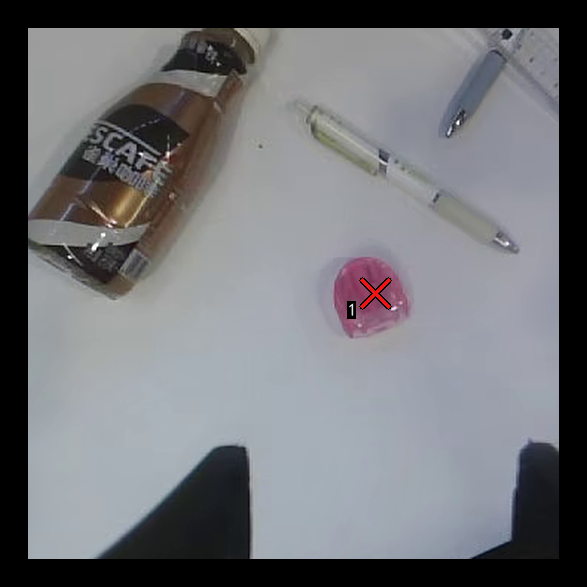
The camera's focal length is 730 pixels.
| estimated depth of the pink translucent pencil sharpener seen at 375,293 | 38.8 centimetres. |
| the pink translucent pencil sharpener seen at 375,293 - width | 3.8 centimetres. |
